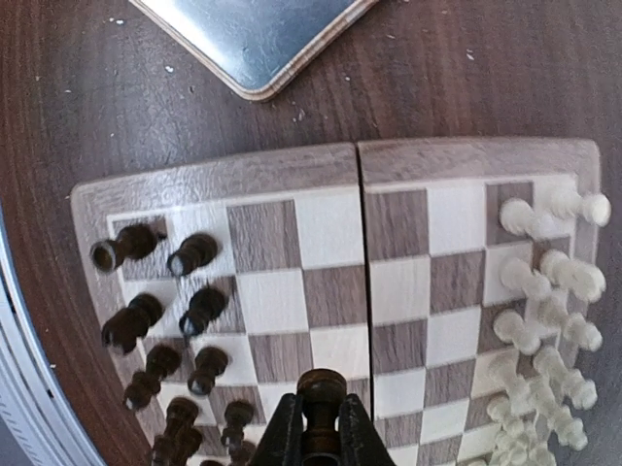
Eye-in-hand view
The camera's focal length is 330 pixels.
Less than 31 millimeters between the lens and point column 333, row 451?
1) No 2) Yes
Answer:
1) No
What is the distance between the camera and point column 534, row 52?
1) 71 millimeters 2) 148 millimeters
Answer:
2) 148 millimeters
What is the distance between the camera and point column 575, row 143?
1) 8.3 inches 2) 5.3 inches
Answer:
2) 5.3 inches
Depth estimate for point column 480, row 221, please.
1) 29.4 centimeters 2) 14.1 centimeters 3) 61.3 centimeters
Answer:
2) 14.1 centimeters
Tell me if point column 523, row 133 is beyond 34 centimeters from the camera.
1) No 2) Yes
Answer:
1) No
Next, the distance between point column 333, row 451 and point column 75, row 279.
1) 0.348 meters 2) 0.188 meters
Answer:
2) 0.188 meters
